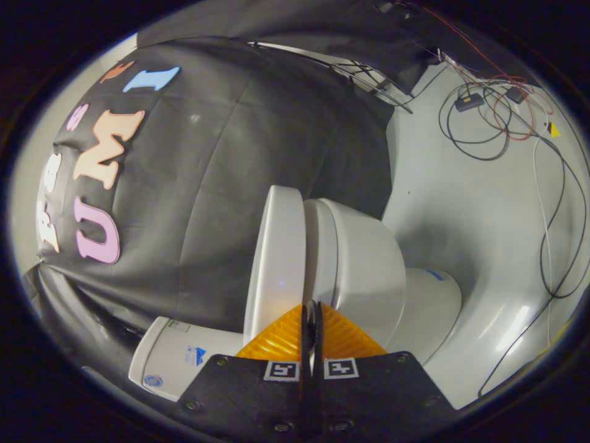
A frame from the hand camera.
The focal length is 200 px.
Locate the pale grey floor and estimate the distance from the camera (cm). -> [466, 215], 39.0 cm
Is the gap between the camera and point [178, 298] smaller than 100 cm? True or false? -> true
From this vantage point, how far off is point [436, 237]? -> About 47.5 cm.
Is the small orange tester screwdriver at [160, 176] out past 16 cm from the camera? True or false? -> I can't see the small orange tester screwdriver here.
